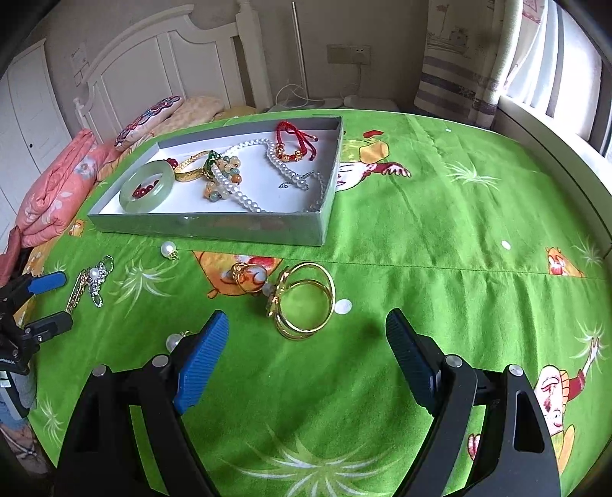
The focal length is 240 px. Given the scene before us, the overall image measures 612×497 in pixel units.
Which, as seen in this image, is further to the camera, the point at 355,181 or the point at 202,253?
the point at 355,181

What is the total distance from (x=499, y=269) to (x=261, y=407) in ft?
0.58

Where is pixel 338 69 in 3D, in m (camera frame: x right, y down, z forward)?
(0.125, -0.755, 0.746)

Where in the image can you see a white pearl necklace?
(233, 190)

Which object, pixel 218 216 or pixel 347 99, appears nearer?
pixel 218 216

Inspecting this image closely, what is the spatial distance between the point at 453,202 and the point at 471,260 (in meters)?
0.06

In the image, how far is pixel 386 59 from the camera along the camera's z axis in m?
0.67

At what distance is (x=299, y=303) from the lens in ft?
0.45

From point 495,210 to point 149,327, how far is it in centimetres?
30.1

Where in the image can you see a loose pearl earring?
(174,340)

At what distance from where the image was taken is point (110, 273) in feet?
0.55

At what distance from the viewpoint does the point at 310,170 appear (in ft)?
0.71

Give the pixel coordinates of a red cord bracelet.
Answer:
(295,143)

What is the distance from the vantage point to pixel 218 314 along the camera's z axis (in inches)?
4.22

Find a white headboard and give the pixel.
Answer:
[153, 65]

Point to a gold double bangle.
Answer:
[306, 302]

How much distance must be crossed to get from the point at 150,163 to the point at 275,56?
2.866 ft

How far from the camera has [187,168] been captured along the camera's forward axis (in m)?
0.26

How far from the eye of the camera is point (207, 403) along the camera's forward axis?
0.10 m

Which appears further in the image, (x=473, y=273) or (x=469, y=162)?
(x=469, y=162)

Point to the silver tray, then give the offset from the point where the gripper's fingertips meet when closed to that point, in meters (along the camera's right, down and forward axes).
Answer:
[214,229], offset (-0.070, -0.054, 0.034)

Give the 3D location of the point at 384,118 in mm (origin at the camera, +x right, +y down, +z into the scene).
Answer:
(115, -203, 300)

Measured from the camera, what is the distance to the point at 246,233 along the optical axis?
160 mm
